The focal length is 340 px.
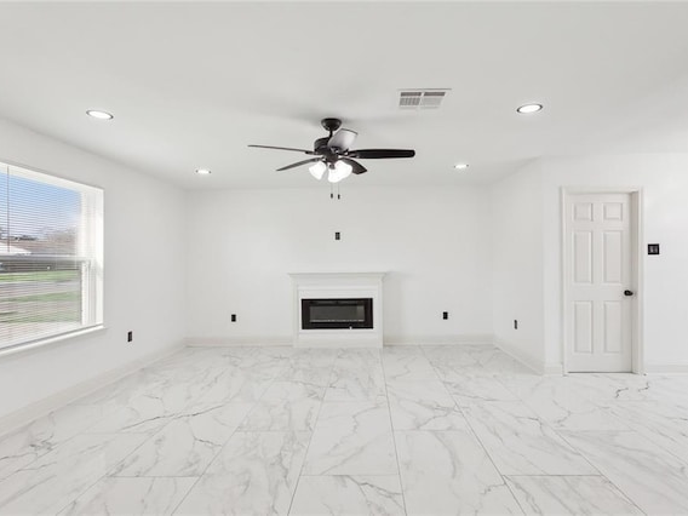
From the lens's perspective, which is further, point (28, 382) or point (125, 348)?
point (125, 348)

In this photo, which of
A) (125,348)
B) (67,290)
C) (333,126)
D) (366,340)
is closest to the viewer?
(333,126)

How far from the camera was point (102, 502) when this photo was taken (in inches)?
74.2

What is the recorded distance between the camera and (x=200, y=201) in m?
5.47

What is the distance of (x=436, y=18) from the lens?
1577 millimetres

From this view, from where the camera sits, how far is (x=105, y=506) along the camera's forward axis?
185 centimetres

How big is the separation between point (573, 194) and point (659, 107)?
1.35 m

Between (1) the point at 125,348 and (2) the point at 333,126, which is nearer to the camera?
(2) the point at 333,126

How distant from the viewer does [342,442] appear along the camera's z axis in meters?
2.41

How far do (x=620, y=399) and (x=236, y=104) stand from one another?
412 centimetres

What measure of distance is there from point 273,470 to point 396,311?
343cm

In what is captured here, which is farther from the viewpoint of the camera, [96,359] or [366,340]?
[366,340]

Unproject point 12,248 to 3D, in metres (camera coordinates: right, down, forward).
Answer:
(-2.65, -0.07, 2.85)

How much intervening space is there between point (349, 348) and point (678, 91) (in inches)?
172

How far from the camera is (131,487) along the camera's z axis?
6.57 ft

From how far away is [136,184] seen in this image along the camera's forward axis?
4.30m

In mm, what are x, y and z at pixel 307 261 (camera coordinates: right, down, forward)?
(-569, 49, 5399)

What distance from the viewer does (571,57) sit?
185 centimetres

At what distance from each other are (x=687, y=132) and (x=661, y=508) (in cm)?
315

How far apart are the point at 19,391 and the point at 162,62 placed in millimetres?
2827

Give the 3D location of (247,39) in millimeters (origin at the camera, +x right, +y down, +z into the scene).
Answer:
(-481, -1100, 1741)

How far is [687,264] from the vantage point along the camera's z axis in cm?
363

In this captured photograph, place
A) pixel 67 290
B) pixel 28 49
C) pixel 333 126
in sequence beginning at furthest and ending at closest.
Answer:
pixel 67 290 > pixel 333 126 > pixel 28 49
